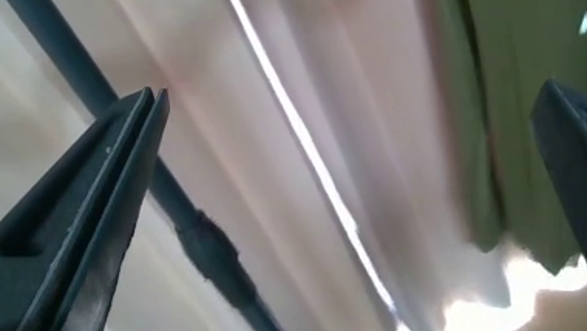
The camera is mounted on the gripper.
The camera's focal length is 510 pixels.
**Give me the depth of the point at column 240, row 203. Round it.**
0.79 m

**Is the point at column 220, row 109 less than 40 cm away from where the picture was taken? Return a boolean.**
false

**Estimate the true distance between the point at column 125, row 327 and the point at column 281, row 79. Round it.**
0.51 m

